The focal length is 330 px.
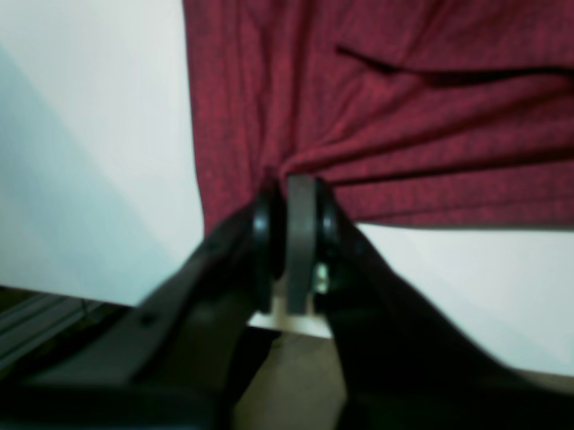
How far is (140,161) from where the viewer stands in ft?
0.489

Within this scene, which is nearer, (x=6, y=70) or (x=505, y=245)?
(x=505, y=245)

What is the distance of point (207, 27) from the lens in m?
0.123

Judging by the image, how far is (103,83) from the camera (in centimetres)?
14.5

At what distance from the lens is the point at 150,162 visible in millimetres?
147

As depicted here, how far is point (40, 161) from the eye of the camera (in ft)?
0.574

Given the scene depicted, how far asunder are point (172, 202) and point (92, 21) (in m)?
0.084

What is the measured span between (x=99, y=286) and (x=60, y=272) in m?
0.032

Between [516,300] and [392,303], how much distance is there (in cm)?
7.6

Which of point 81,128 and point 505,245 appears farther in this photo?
point 81,128

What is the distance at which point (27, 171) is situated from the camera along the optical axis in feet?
0.593

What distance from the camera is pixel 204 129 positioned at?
0.134 m

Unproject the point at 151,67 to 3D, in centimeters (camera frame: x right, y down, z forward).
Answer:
(-5.6, -6.1, 13.4)

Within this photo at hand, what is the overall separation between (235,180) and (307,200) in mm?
48

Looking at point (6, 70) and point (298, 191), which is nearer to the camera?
point (298, 191)

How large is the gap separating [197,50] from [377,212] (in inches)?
3.67

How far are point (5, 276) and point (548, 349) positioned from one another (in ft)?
0.996

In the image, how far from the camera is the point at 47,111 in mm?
163

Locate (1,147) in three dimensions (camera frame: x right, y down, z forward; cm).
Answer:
(-16.3, -3.9, 18.4)

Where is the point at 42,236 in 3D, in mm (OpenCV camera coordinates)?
(-145, 13, 192)

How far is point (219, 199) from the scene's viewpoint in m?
0.140
